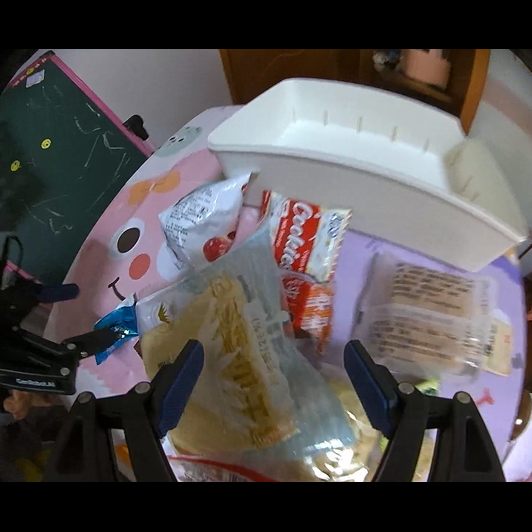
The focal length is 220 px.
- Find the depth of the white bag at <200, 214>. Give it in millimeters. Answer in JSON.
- {"value_mm": 170}
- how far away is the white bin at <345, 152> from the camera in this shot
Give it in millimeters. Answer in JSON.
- {"value_mm": 276}
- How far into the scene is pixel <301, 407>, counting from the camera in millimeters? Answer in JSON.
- {"value_mm": 97}
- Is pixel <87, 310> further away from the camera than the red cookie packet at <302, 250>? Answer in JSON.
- {"value": true}
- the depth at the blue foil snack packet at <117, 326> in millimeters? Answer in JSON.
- {"value_mm": 178}
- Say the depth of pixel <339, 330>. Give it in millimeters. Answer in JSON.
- {"value_mm": 165}
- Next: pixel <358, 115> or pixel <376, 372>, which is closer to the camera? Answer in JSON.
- {"value": "pixel <376, 372>"}
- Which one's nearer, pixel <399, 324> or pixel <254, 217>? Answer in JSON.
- {"value": "pixel <399, 324>"}
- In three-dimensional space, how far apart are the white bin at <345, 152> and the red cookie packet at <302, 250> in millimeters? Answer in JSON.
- {"value_mm": 195}
